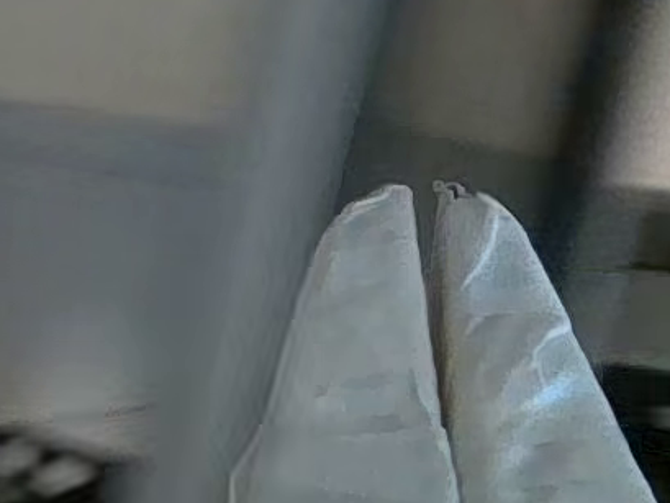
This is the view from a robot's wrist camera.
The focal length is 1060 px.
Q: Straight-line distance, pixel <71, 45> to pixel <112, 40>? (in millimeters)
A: Approximately 37 millimeters
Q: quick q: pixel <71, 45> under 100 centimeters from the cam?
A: Yes
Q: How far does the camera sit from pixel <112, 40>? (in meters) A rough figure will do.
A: Approximately 0.65 meters
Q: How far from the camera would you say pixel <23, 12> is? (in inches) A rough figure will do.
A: Approximately 27 inches
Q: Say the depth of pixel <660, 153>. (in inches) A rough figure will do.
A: Approximately 19 inches
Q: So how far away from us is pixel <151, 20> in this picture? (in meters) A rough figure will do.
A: Approximately 0.63 meters
